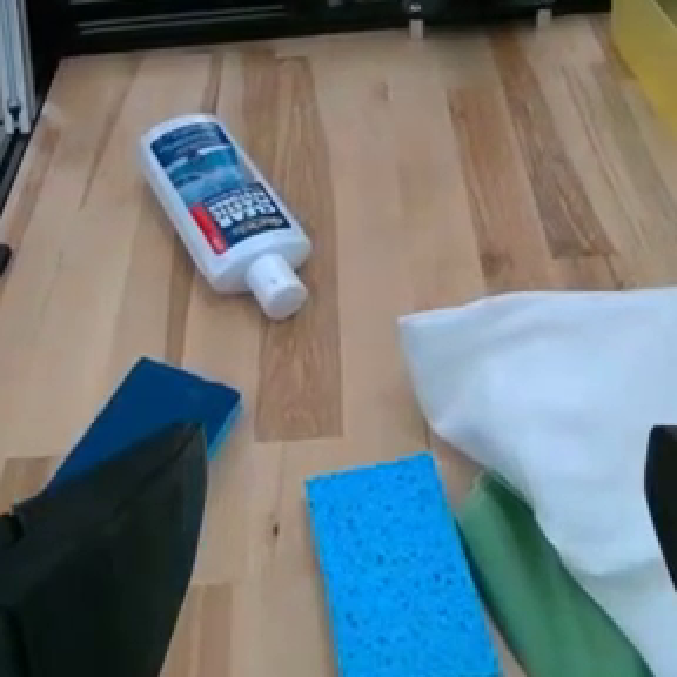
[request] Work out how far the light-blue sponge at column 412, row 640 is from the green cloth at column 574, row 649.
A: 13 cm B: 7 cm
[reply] B
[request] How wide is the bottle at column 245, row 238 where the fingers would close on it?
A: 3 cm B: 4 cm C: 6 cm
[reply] C
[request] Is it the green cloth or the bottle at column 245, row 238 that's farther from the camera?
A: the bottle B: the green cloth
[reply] A
